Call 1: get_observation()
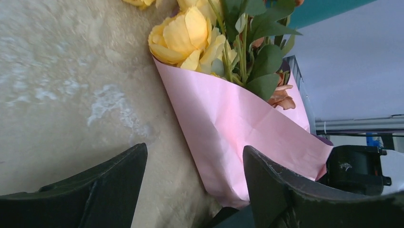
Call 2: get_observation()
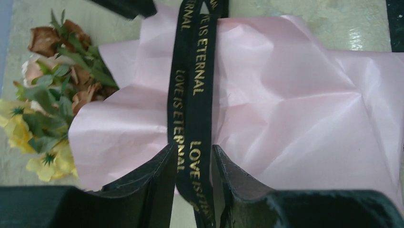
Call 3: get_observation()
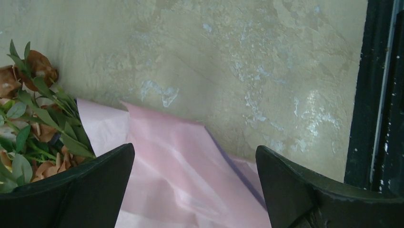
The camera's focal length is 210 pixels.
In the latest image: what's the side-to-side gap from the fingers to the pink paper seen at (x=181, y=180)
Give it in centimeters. The side offset from the fingertips to the pink paper seen at (x=181, y=180) works out to 1.7 centimetres left.
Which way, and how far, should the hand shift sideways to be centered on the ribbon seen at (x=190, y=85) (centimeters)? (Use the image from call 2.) The sideways correction needed to align the end effector with the ribbon seen at (x=190, y=85) is 0.7 centimetres left.
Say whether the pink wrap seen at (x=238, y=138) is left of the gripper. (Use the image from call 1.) nope
